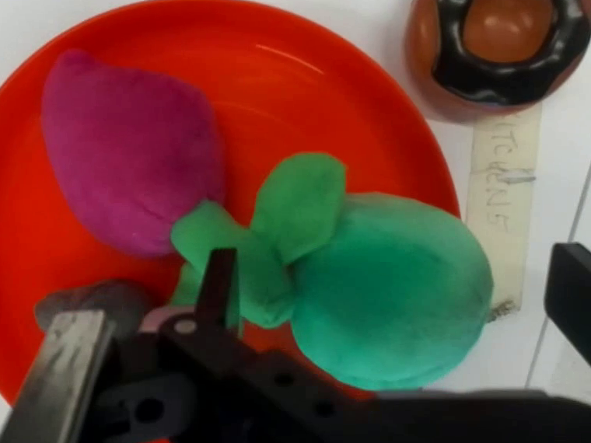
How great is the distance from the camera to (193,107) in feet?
0.605

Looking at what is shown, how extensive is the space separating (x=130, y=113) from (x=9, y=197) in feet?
0.236

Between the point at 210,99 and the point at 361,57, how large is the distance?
0.196ft

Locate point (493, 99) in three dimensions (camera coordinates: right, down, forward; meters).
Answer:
(0.067, -0.041, 0.192)

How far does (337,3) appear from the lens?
211 millimetres

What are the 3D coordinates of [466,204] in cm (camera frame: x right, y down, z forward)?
(6.7, -0.7, 22.5)

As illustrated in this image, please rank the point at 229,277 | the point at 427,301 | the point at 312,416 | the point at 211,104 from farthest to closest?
1. the point at 211,104
2. the point at 427,301
3. the point at 229,277
4. the point at 312,416

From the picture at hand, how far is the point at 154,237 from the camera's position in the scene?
184 mm

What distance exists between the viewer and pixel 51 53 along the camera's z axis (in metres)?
0.193

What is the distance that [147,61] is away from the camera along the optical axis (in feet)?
0.682

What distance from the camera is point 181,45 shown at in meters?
0.207

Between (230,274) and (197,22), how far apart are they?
10.5 centimetres

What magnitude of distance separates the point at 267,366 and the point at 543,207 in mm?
167

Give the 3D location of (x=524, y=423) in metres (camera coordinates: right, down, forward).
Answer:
(0.036, 0.032, 0.091)

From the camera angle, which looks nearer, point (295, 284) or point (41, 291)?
point (295, 284)

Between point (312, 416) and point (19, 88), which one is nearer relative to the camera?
point (312, 416)

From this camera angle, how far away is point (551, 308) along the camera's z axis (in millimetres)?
161

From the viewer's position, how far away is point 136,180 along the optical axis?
176 millimetres

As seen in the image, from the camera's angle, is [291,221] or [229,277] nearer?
[229,277]

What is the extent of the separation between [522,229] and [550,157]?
3.0 cm

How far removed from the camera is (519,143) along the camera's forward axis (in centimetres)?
21.9

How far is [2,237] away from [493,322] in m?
0.196

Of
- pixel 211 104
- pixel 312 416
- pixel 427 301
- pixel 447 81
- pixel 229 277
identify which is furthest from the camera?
pixel 211 104
